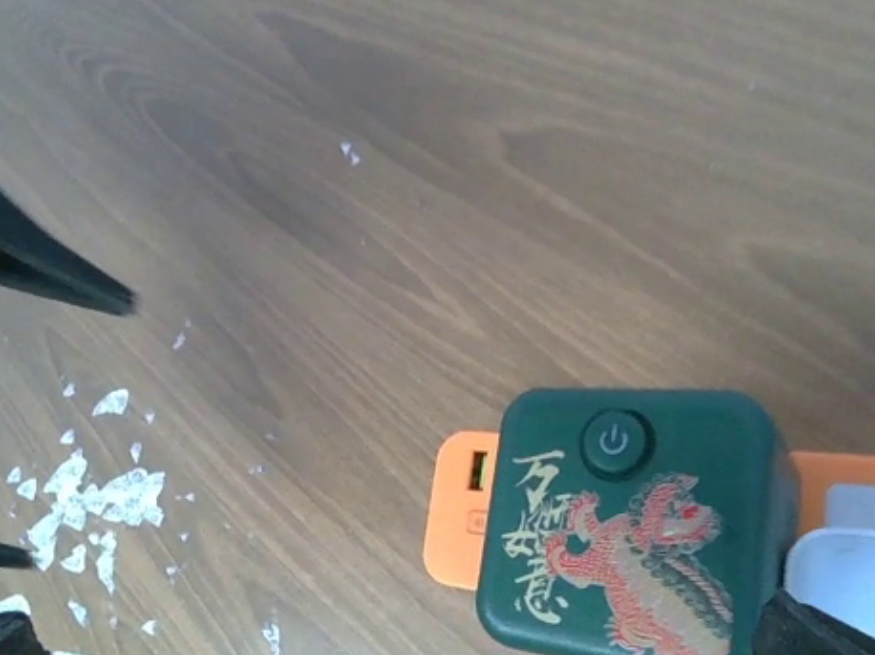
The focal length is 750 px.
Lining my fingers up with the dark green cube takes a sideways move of 0.046 metres to the right.
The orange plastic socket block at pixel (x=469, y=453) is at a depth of 0.236 metres.
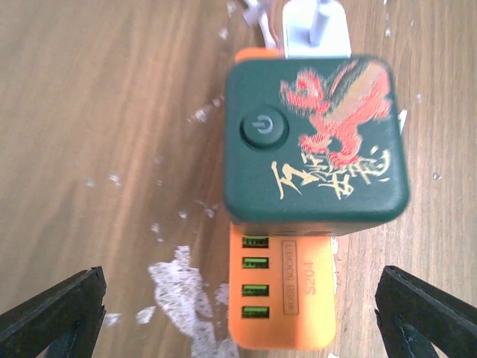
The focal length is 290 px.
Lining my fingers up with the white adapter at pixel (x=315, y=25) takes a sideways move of 0.030 metres to the right.
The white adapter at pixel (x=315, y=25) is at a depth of 0.114 metres.
